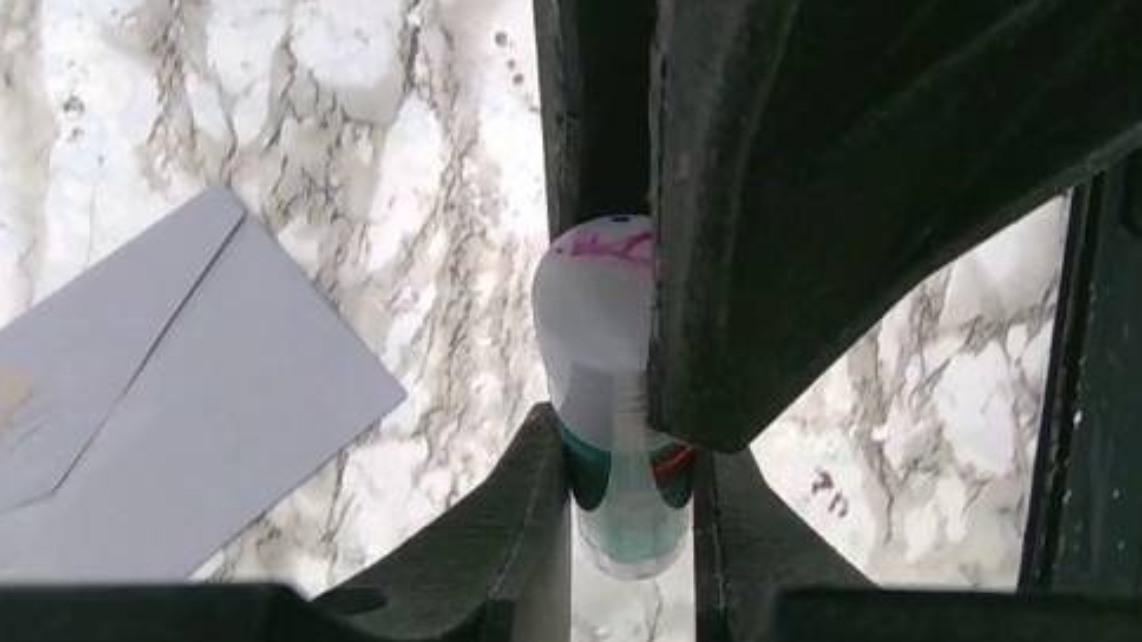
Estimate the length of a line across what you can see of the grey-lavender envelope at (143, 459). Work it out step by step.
Real size ≈ 11.1 cm
Endpoints: (38, 302), (208, 555)
Size in the image = √((208 − 38)² + (555 − 302)²) = 305 px
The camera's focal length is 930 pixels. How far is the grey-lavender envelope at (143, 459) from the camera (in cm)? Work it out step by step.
Distance from the camera = focal length × real size / size in the image = 930 × 11.1 / 305 = 33.8 cm
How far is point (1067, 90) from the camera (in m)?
0.079
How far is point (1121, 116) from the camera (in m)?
0.079
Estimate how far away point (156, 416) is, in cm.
33.1
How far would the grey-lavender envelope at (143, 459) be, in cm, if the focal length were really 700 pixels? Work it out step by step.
Distance from the camera = focal length × real size / size in the image = 700 × 11.1 / 305 = 25.5 cm
